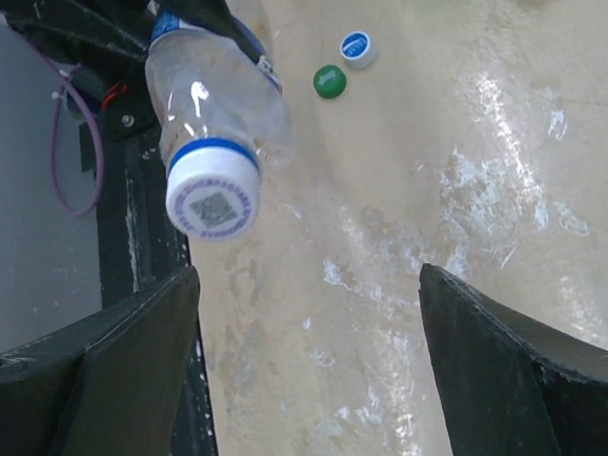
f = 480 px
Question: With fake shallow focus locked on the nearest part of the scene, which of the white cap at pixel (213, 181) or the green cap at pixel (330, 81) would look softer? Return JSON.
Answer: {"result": "the green cap"}

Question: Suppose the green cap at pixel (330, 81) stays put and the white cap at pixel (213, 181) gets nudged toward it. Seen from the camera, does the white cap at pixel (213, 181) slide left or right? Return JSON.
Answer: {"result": "right"}

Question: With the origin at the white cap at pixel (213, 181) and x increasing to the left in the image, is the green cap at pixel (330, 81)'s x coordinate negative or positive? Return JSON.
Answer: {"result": "negative"}

